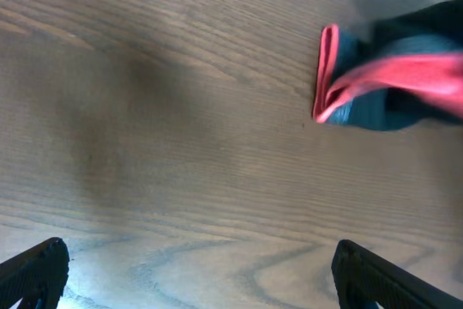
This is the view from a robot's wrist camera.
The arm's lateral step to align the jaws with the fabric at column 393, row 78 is 21.8cm to the right.
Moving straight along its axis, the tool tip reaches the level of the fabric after 24.1cm.
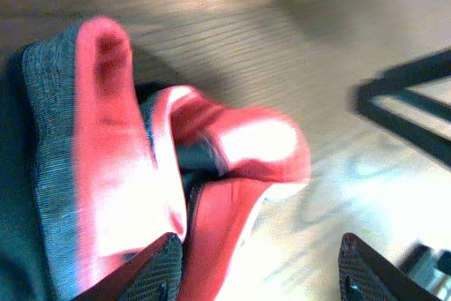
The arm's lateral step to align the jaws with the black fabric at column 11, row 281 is 14.3cm to the left.
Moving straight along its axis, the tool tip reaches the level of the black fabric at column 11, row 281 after 4.4cm.
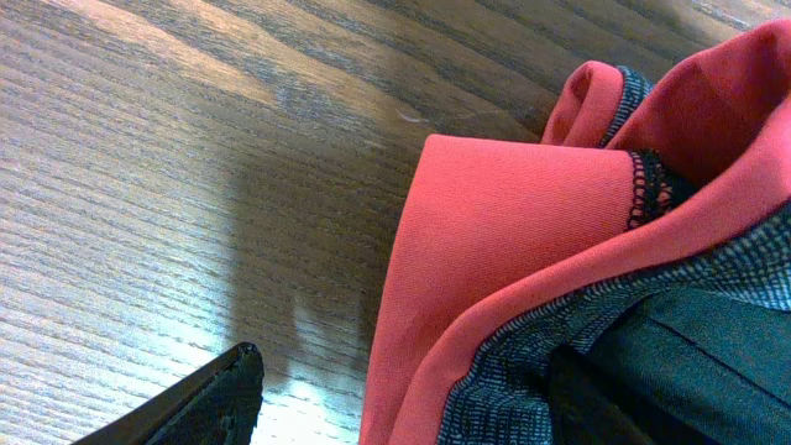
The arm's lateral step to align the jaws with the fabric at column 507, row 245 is 2.3cm to the right.
